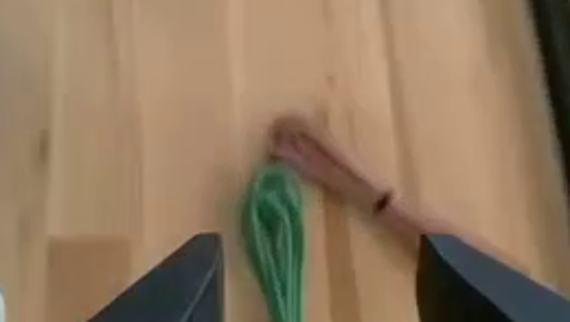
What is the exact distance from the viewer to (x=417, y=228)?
369 millimetres

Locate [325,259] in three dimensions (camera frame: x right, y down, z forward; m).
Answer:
(0.020, 0.049, 0.358)

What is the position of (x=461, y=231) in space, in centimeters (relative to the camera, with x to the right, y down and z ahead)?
(9.2, 3.6, 37.5)

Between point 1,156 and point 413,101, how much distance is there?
219 millimetres

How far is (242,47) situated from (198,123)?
5.2 centimetres

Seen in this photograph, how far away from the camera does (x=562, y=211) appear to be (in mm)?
397

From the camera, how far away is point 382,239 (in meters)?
0.368

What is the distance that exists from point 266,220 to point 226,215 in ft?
0.065

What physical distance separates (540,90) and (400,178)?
10.8 centimetres

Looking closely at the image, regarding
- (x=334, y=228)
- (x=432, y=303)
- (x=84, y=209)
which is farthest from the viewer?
(x=334, y=228)

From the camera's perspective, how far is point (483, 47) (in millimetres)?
420

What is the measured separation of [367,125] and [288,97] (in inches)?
1.79

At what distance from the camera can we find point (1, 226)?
32.7 cm

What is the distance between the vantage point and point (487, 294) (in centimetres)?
8.2

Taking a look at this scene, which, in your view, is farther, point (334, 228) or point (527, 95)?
point (527, 95)

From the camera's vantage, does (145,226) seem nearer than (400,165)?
Yes

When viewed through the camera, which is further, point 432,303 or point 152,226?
point 152,226

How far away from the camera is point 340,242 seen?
0.363m

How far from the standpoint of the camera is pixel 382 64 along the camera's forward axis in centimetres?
40.1

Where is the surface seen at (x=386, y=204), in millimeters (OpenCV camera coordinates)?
(53, 23, 371)

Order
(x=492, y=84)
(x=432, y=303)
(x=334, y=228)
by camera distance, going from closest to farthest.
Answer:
(x=432, y=303) < (x=334, y=228) < (x=492, y=84)

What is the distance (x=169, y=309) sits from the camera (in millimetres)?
78

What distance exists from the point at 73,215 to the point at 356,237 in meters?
0.141
